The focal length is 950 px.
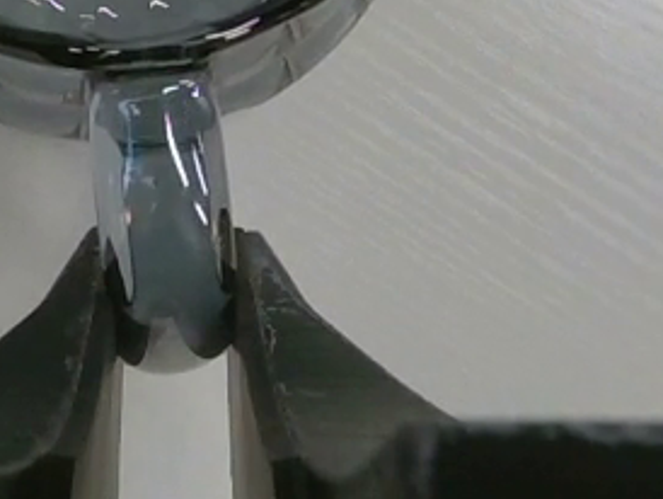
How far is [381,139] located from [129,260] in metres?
0.09

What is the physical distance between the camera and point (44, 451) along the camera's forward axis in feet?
0.22

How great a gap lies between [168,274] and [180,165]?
0.045 feet

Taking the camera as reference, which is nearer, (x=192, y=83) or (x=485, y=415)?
(x=192, y=83)

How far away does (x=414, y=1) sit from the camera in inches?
7.25

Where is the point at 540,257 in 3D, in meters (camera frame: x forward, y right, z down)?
(0.196, 0.041, 0.001)

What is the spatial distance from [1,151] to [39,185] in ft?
0.04

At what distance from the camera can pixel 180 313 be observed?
0.387ft

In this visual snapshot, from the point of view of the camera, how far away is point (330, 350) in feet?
0.33

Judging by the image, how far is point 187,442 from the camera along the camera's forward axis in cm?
20.5

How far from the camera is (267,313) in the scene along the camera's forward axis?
108 mm

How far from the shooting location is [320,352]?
0.10 m

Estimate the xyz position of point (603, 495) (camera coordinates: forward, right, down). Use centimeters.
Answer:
(3.5, 0.9, 0.8)

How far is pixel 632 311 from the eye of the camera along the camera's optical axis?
0.653ft

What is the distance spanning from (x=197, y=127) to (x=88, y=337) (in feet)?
0.11

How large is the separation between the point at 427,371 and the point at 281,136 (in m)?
0.06

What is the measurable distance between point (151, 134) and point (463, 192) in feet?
0.30

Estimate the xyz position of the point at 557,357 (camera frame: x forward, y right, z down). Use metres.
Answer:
(0.201, 0.044, 0.021)

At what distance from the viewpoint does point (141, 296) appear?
0.12 metres
